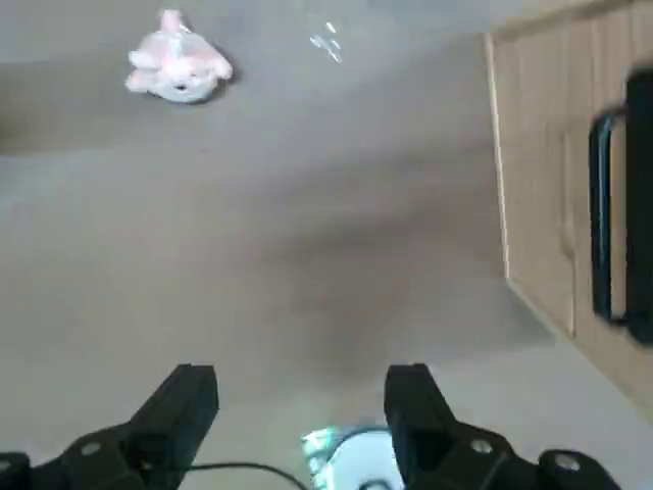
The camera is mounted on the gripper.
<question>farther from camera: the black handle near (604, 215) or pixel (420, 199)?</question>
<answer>pixel (420, 199)</answer>
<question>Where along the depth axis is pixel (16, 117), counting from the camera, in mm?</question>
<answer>468 millimeters</answer>
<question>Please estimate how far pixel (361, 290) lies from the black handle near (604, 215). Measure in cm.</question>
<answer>33.9 centimeters</answer>
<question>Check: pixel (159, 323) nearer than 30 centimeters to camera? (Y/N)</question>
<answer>N</answer>
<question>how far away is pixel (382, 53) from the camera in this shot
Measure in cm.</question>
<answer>45.7 centimeters</answer>
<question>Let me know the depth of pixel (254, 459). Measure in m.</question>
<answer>0.690 meters</answer>
